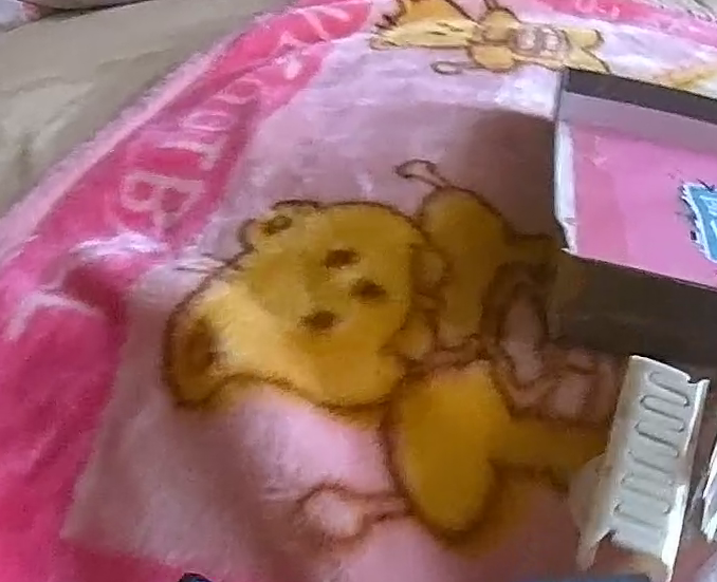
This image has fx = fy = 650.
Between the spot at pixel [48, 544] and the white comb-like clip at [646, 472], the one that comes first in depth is the white comb-like clip at [646, 472].
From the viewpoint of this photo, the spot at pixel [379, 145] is 35.9 centimeters away.
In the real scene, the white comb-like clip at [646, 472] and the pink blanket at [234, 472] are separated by 12.2 centimeters, point to point.
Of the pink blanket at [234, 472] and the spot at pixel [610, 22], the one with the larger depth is the spot at pixel [610, 22].
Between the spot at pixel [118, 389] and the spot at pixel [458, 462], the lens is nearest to the spot at pixel [458, 462].
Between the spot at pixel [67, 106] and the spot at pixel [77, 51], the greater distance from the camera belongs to the spot at pixel [77, 51].
